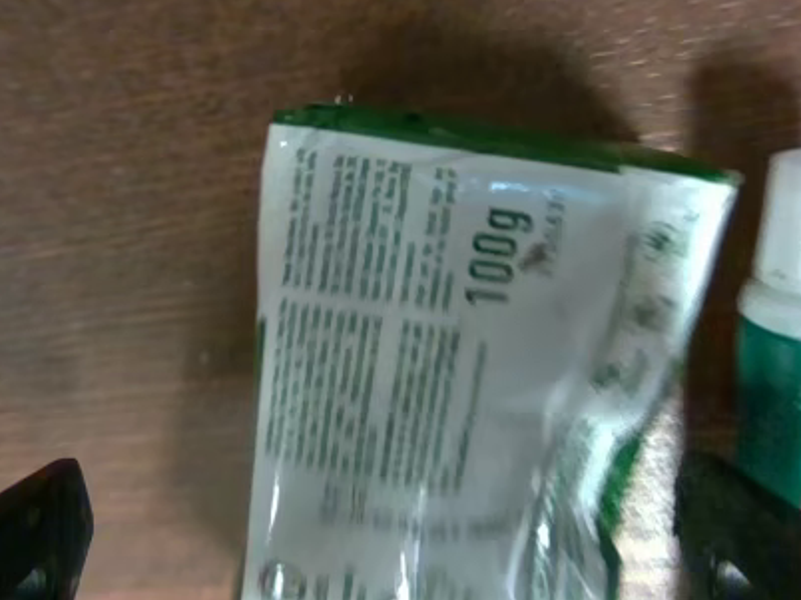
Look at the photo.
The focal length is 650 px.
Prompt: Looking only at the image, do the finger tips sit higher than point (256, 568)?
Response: Yes.

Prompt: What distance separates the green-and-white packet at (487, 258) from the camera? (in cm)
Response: It's about 7.1 cm away.

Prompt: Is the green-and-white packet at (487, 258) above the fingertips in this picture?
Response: Yes.

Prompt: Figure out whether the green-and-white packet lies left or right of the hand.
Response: From what I can see, right.

